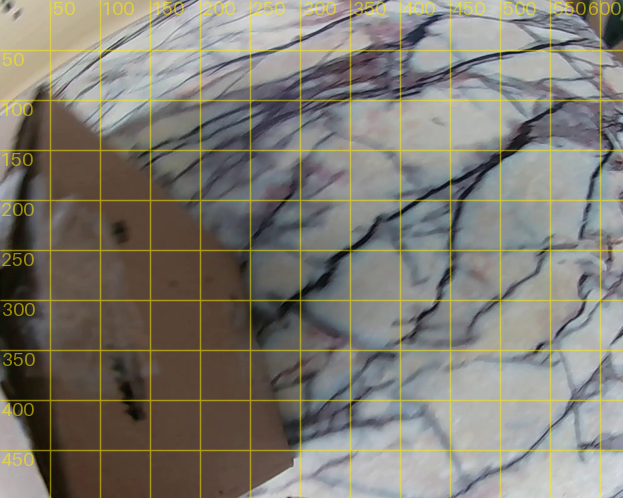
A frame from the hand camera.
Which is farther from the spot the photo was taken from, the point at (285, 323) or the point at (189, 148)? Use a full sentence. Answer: Checking the point at (285, 323) against the point at (189, 148), the farther from the camera turns out to be the point at (189, 148).
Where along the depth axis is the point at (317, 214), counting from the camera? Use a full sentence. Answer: The distance from the camera to the point at (317, 214) comes out to 9.9 in.
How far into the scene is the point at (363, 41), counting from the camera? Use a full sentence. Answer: Measured from the camera, the point at (363, 41) is 11.5 in away.
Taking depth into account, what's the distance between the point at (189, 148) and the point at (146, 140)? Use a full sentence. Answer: The Euclidean distance from the point at (189, 148) to the point at (146, 140) measures 1.7 in.
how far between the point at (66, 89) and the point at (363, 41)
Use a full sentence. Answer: Going straight from the point at (66, 89) to the point at (363, 41) covers 12.0 in.
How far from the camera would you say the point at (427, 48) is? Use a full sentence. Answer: Along the camera's viewing axis, the point at (427, 48) is 11.0 in out.
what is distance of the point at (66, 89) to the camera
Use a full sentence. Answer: From where the picture was taken, the point at (66, 89) is about 14.2 in away.
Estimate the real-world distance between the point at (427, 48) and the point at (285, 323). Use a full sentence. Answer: From the point at (427, 48) to the point at (285, 323) it is 8.9 in.
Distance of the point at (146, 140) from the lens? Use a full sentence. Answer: Seen from the camera, the point at (146, 140) lies at a depth of 11.9 in.
